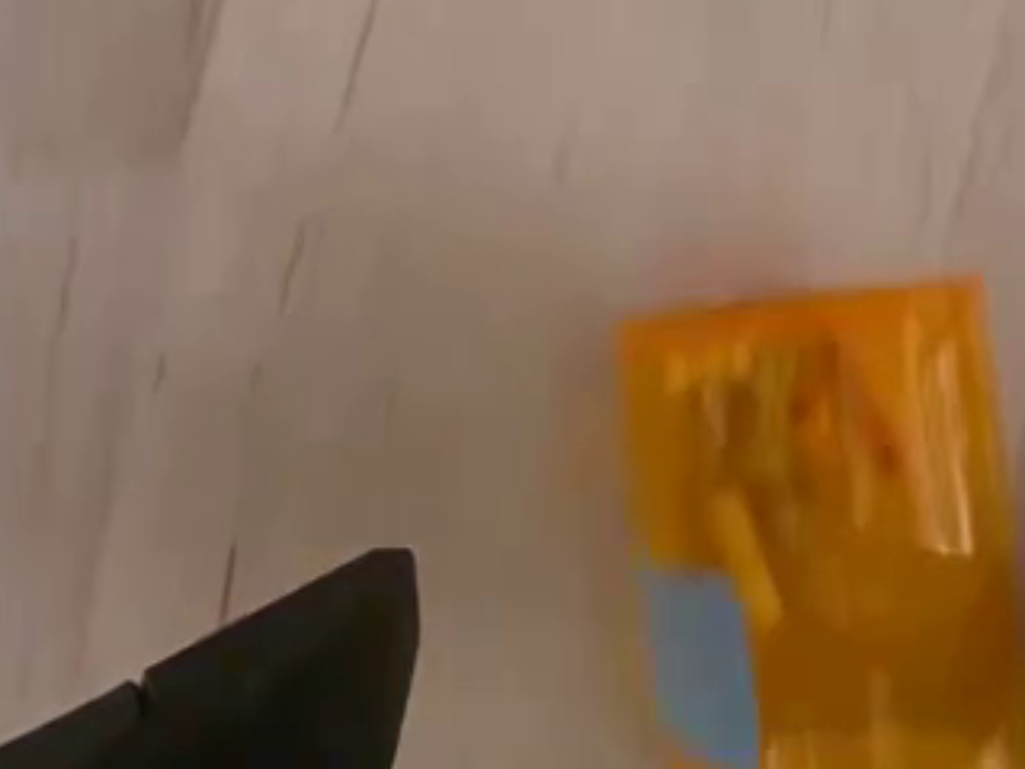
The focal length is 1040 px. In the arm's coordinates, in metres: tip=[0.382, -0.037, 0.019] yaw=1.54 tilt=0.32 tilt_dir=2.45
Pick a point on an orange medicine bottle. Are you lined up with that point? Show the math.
Orange medicine bottle: at (834, 597)
Going straight down, the gripper lands at: (746, 586)
Offset right in the image: about 0.005 m
Offset up in the image: about 0.002 m
Image right, in the arm's axes = (cos(yaw), sin(yaw)) = (cos(1.54), sin(1.54)) = (0.031, 1.000)
Image up, in the arm's axes = (-sin(yaw), cos(yaw)) = (-1.000, 0.031)
Move = offset right * image right + offset up * image up = 0.005 * (0.031, 1.000) + 0.002 * (-1.000, 0.031) = (-0.002, 0.005) m
Goal = tip + move = (0.382, -0.037) + (-0.002, 0.005) = (0.380, -0.032) m
Distance to move = sqrt((-0.002)^2 + 0.005^2) = 0.005 m
Lined up (within 0.02 m)? 0.005 < 0.02, so yes
